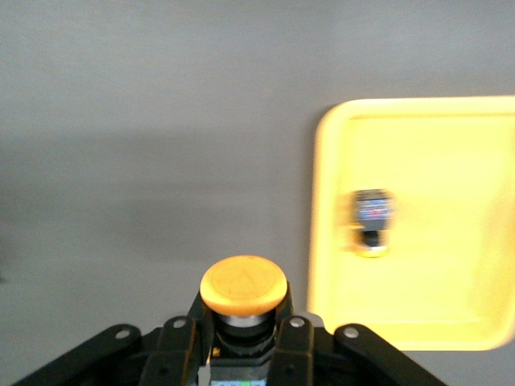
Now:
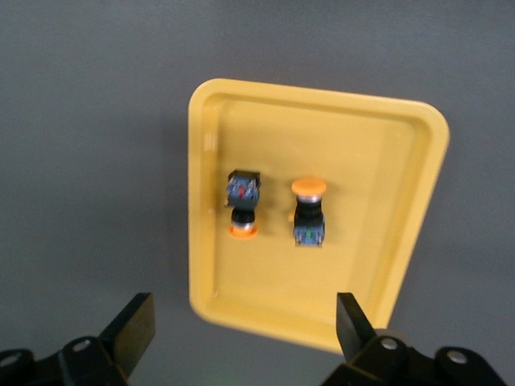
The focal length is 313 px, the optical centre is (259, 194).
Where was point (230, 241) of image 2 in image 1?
[345, 262]
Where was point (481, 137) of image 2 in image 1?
out of view
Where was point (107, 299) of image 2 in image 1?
hidden
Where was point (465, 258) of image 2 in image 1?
out of view
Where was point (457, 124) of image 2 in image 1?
out of view
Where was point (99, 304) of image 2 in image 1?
hidden
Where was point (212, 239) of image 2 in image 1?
[326, 264]
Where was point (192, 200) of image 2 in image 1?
[318, 229]
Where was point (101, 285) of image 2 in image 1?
hidden
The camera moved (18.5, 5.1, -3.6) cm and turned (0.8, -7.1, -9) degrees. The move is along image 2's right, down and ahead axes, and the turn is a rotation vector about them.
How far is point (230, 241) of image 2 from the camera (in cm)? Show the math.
Same point in image 1: (345, 262)
Lens distortion: small
Without the rotation = (345, 262) rotated by (-0.8, 7.1, 9) degrees = (376, 286)
Parallax in x = 376 - 230 = 146 px
Pixels from centre = 376 - 259 = 117 px
Depth = (focal length * move right - pixels from centre * move ahead) / parallax = (313 * 18.5 - 117 * (-3.6)) / 146 = (5790.5 - (-421.2)) / 146 = 6211.7 / 146 = 42.5 cm
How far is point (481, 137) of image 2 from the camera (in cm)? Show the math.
Same point in image 1: out of view, so can't triangulate
Estimated depth ~ 31.5 cm
